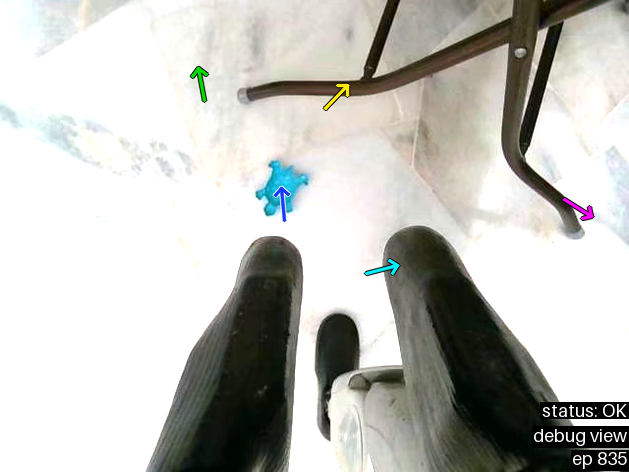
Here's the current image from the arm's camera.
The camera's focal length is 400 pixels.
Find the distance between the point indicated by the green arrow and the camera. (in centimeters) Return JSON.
{"result_cm": 68.9}
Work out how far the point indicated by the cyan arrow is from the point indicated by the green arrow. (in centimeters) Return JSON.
{"result_cm": 70.3}
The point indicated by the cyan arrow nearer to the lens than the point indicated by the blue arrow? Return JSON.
{"result": true}
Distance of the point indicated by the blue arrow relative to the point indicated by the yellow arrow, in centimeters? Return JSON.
{"result_cm": 20.2}
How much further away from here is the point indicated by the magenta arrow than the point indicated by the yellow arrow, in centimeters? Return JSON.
{"result_cm": 17.0}
